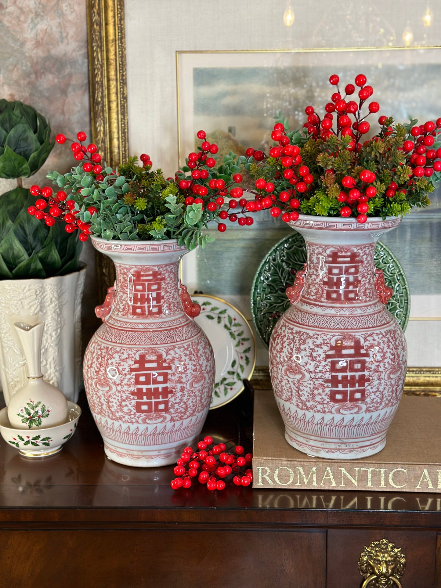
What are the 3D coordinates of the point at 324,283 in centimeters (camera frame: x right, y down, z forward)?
(14, -1, 76)

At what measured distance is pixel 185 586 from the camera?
29.2 inches

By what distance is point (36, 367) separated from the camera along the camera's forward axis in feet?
2.78

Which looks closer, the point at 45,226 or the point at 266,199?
the point at 266,199

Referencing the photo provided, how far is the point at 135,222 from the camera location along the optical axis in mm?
776

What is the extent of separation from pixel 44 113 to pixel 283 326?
61 cm

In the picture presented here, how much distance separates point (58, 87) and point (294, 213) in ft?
1.85

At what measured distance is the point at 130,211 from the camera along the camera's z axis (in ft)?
2.48

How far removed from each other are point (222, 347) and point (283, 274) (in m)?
0.17

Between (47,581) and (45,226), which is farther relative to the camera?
(45,226)

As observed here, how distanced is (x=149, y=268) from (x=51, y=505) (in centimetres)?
34

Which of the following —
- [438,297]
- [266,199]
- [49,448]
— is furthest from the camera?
[438,297]

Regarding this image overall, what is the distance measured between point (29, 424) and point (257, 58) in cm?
71

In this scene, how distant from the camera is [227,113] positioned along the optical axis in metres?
0.98

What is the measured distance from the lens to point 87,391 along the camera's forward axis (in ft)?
2.67

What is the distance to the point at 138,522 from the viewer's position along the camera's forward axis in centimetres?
73

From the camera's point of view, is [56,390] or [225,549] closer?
[225,549]

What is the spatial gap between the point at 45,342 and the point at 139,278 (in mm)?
267

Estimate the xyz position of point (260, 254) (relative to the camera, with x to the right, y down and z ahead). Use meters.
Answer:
(0.07, -0.07, 1.02)

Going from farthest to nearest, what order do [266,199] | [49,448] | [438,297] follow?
[438,297] → [49,448] → [266,199]

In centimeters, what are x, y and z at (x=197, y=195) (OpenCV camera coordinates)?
(-3, -14, 77)

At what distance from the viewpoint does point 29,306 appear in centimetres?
92

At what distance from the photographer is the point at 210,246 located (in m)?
1.02
